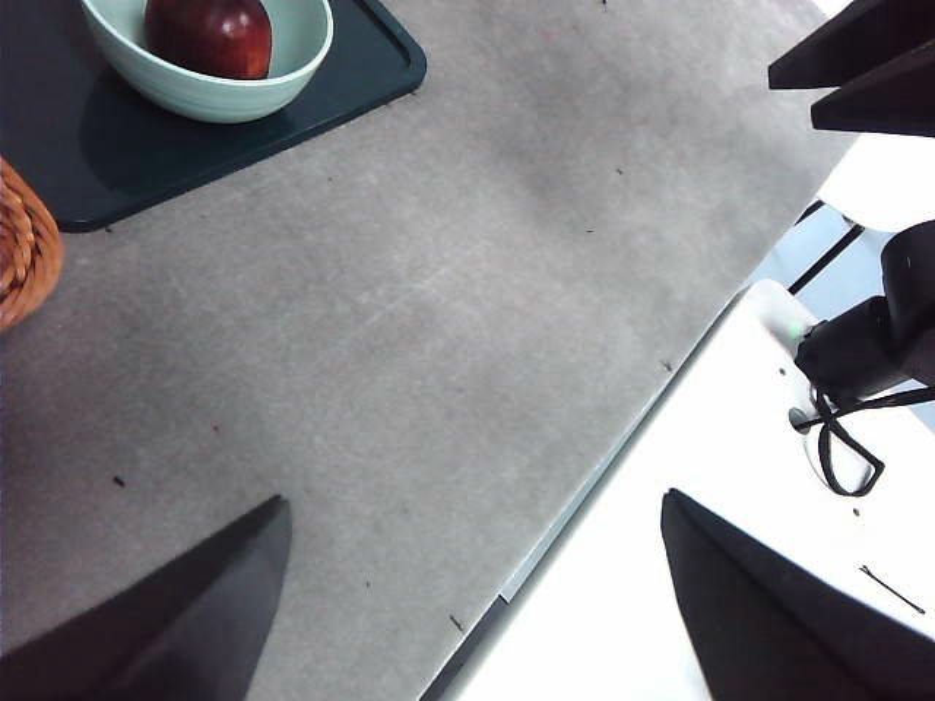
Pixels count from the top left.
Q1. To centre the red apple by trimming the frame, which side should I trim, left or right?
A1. right

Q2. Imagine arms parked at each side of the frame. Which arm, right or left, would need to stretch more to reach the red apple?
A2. right

